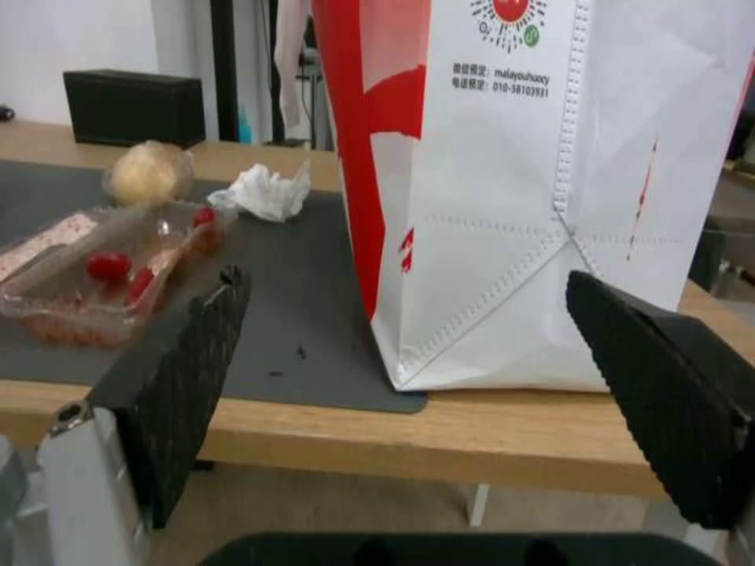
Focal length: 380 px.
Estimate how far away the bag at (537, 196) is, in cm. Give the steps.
Actual size ≈ 25.3 cm
Edge pixels: (344, 196), (712, 196)
Size in the image = 712 − 344 = 368 px
Depth = focal length × actual size ÷ size in the image = 380 × 25.3 ÷ 368 = 26.1 cm
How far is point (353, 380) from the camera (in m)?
0.293
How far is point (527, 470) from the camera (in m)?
0.257
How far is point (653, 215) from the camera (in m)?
0.249
